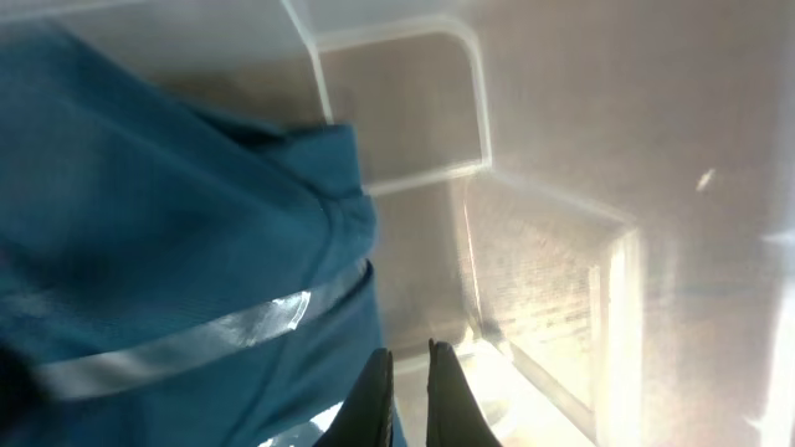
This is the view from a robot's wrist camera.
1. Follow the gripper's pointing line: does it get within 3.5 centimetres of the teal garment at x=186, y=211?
no
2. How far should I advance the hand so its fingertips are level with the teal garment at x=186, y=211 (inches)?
3.2 inches
